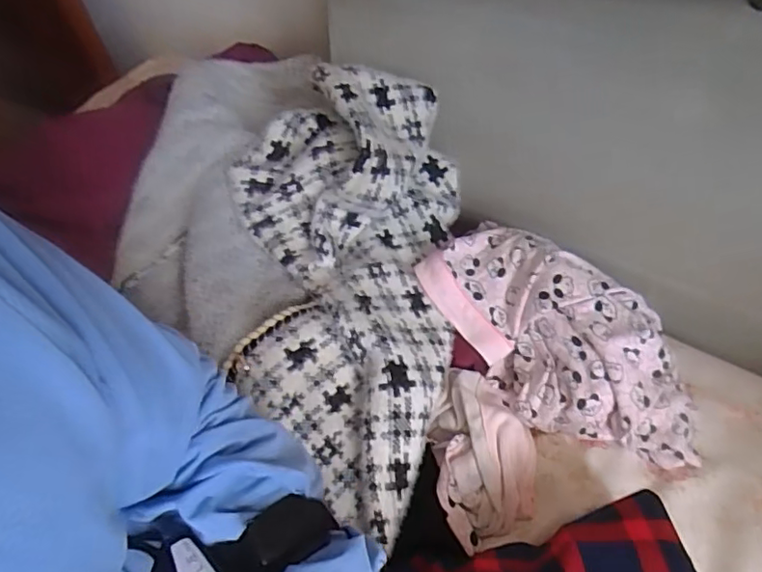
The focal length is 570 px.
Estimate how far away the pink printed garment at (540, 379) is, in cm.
56.3
